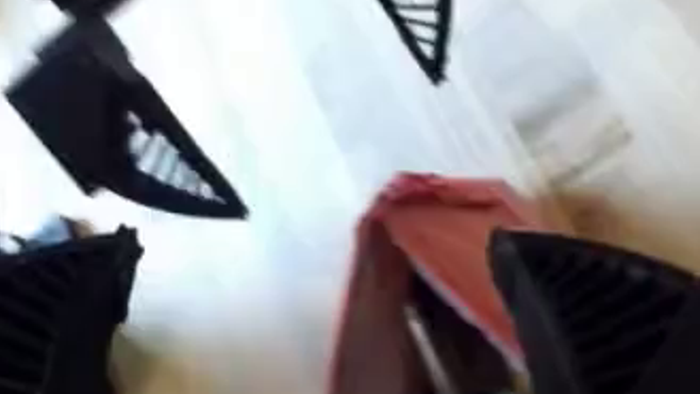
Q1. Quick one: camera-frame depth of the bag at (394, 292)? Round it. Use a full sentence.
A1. The bag at (394, 292) appears at a camera distance of 33 centimetres.

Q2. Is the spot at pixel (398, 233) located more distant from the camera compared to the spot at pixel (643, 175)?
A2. No.

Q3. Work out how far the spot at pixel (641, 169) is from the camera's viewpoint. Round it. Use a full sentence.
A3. The spot at pixel (641, 169) lies at roughly 37 centimetres from the camera.

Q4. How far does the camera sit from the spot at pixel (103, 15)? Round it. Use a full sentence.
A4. The image puts the spot at pixel (103, 15) at a depth of 28 centimetres.

